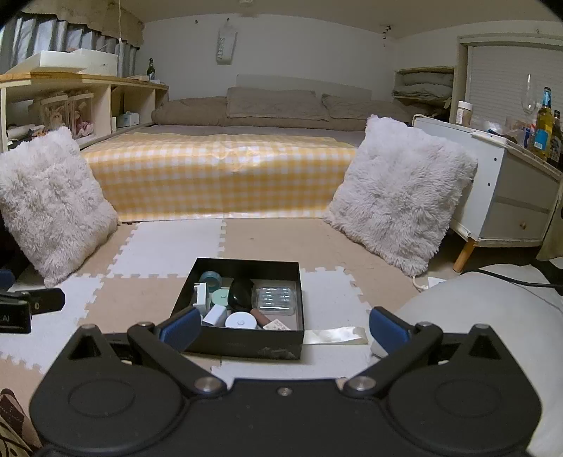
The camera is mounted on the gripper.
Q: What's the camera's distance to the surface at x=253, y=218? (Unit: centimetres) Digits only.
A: 81
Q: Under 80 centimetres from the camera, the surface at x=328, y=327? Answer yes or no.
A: Yes.
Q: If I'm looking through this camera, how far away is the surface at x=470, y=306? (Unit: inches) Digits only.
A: 12
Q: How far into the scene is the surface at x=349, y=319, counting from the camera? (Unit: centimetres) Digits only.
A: 46
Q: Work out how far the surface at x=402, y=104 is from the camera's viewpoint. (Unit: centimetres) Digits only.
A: 196
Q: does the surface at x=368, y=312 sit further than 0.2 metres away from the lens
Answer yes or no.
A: Yes.
